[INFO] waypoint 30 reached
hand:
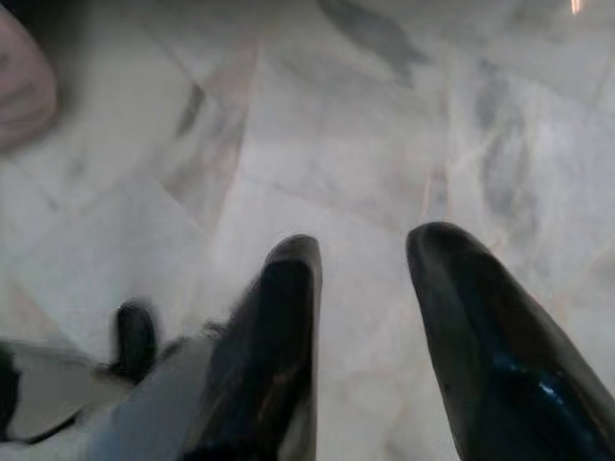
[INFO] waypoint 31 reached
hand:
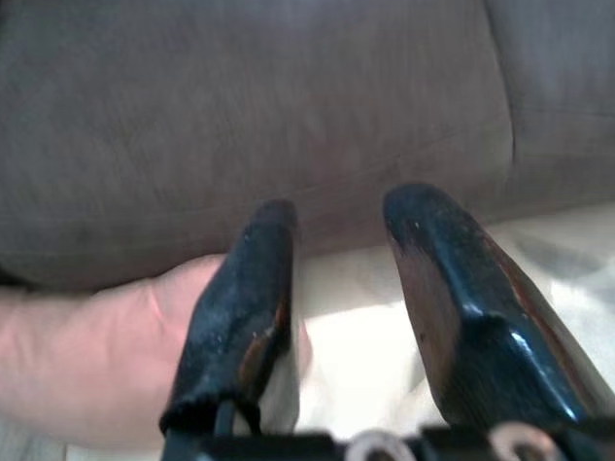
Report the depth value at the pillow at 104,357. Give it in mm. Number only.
418
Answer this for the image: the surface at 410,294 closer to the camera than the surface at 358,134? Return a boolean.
true
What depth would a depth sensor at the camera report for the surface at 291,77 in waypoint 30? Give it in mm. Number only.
681
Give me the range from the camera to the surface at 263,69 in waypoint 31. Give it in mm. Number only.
339
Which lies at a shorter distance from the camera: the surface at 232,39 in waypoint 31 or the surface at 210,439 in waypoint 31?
surface at 210,439 in waypoint 31
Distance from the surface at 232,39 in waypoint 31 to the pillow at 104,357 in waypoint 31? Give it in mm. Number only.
347
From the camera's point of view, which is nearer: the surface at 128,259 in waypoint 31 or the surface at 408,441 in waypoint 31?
surface at 408,441 in waypoint 31
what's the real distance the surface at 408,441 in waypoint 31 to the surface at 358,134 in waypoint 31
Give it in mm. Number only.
305
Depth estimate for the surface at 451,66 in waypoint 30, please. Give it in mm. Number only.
673
